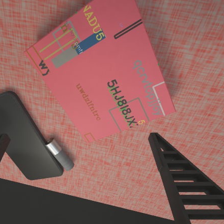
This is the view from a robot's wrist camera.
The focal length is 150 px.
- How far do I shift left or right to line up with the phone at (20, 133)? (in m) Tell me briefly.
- Roughly 0.083 m to the left.
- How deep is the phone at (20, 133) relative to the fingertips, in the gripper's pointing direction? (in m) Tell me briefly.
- Approximately 0.064 m.
